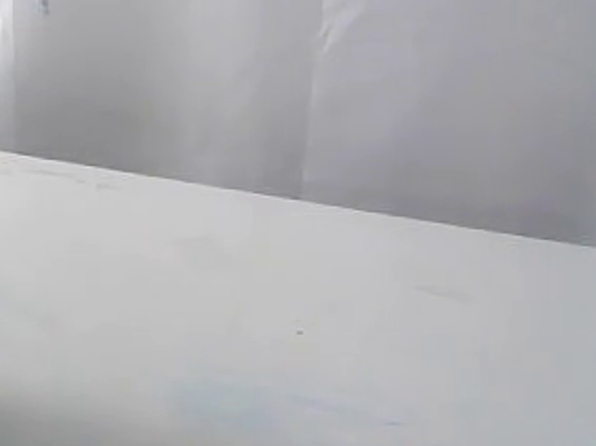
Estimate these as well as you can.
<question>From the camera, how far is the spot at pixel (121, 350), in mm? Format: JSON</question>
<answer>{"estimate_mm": 527}</answer>
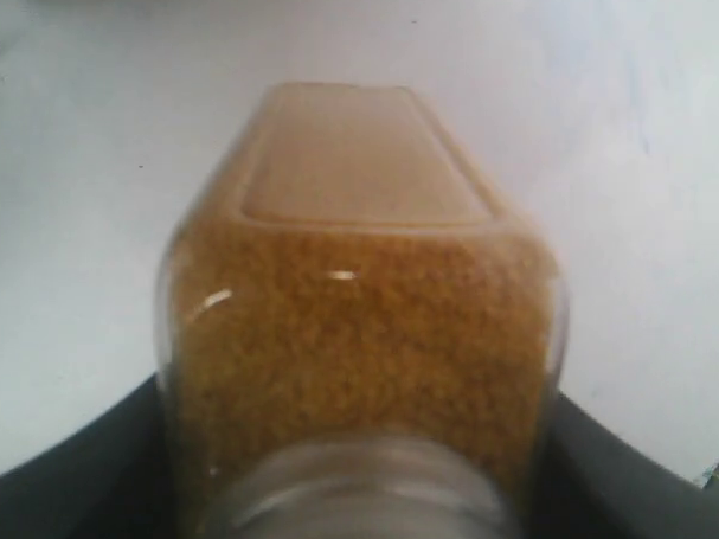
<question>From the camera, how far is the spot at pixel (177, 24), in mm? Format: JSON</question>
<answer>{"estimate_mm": 216}</answer>
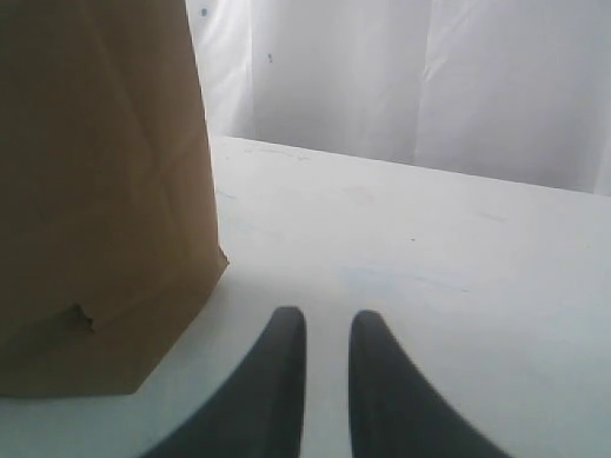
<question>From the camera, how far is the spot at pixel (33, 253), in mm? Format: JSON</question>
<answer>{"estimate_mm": 332}</answer>
